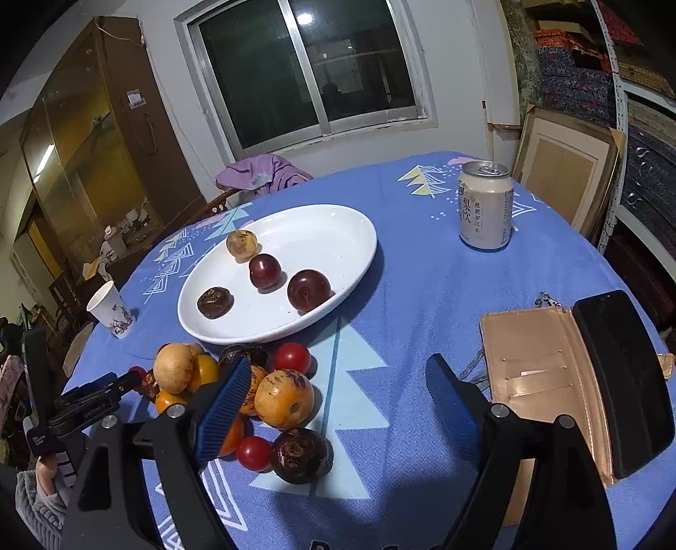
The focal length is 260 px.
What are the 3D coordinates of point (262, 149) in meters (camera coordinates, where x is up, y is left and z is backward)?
(0.814, 0.450, -1.318)

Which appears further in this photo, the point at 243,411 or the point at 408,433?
the point at 243,411

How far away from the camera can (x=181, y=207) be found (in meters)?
1.161

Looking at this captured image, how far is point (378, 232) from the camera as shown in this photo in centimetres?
34.1

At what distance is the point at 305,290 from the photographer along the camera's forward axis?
0.229 meters

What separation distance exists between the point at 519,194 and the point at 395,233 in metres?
0.211

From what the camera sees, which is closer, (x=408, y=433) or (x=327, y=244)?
(x=408, y=433)

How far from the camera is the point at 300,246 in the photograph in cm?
35.5

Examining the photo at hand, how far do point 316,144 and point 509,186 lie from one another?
1236 mm

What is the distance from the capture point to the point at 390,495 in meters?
0.121

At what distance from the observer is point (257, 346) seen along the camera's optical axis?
8.11 inches

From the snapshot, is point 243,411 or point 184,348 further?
point 184,348

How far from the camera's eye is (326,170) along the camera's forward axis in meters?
1.297

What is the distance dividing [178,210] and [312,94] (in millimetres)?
934

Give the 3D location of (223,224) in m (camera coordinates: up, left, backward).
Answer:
(0.143, 0.261, -0.531)

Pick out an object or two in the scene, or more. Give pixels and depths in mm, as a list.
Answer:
- open wallet case (545, 372): 139 mm
- whole drink can (486, 204): 223 mm
- white plate (338, 228): 345 mm

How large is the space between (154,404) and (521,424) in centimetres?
32.0

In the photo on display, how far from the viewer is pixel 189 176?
4.028 ft
